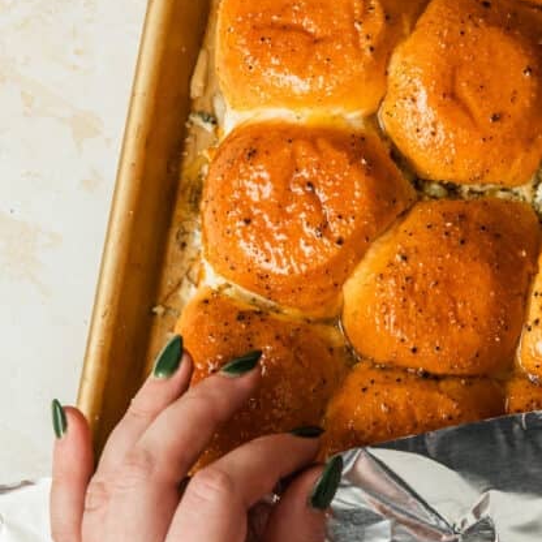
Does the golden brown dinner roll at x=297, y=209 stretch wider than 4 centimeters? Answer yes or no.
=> Yes
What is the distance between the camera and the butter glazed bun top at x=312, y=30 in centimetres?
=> 60.5 centimeters
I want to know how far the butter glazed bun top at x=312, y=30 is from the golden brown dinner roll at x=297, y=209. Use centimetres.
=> 5.8 centimeters
